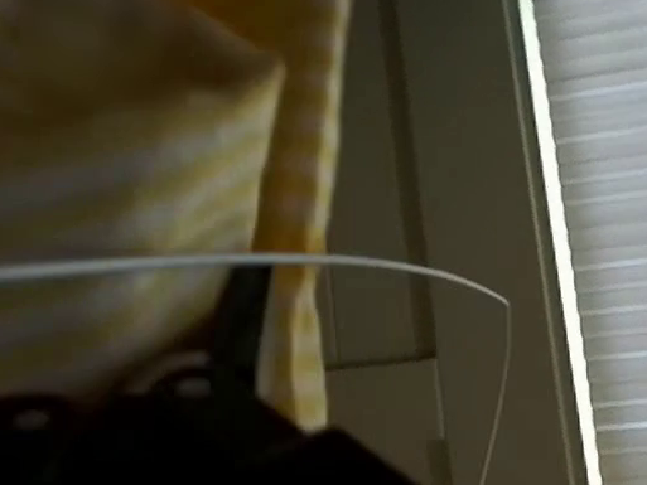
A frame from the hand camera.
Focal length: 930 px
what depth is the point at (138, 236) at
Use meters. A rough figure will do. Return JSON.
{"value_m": 0.14}
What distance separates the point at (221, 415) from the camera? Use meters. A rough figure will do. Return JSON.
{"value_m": 0.11}
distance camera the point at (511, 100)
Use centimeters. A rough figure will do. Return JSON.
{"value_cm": 89}
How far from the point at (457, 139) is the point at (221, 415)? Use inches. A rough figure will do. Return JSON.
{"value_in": 32}
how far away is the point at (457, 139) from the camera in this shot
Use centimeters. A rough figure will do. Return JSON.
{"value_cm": 90}
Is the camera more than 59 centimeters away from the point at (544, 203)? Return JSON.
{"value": true}
